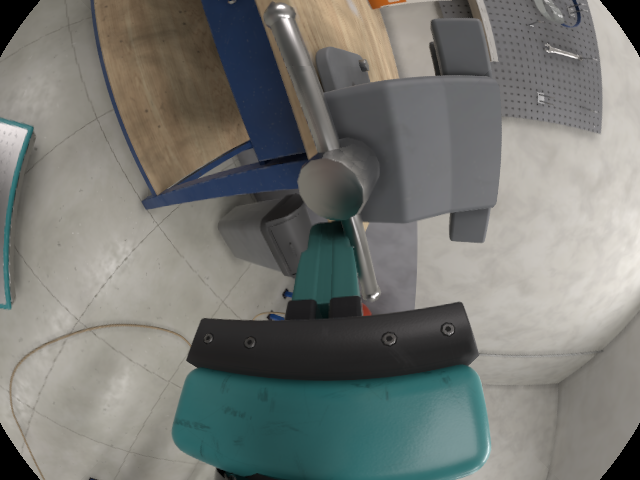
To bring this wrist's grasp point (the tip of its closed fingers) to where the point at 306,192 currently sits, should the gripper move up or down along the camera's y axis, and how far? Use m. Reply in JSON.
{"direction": "up", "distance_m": 0.024}

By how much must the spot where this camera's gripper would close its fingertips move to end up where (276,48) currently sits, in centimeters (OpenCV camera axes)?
(-4.8, -17.9, 1.6)

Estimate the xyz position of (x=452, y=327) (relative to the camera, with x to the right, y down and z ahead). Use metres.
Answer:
(0.038, 0.025, 0.053)

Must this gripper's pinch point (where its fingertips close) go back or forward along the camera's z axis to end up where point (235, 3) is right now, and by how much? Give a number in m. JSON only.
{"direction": "forward", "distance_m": 0.022}

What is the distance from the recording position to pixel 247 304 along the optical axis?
1.27 m

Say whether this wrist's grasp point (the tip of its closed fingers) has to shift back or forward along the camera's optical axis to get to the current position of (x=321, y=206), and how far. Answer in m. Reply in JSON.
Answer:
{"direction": "back", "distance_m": 0.040}

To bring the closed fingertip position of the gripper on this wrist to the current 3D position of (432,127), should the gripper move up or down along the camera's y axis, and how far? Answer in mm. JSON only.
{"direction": "up", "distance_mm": 56}

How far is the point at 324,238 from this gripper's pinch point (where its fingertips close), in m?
0.02

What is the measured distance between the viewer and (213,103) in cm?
69.4

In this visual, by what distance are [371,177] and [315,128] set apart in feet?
0.10

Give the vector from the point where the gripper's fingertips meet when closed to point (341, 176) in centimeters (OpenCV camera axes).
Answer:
(-0.1, -2.7, -5.3)

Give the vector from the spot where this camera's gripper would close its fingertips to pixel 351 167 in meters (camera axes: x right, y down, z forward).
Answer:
(0.003, -0.030, -0.055)

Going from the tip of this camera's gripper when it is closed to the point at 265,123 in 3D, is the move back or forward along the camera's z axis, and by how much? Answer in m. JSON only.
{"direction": "forward", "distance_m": 0.138}

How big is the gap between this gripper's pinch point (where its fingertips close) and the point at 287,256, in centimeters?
81.1

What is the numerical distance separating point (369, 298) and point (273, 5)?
0.501 ft

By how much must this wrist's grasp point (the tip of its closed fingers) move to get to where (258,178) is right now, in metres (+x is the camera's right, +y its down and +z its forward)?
(-0.109, -0.105, 0.214)

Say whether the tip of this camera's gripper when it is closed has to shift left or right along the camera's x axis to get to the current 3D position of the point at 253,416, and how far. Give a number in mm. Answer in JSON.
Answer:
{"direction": "left", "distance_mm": 26}

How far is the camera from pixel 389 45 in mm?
485

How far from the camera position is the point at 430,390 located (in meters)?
0.04
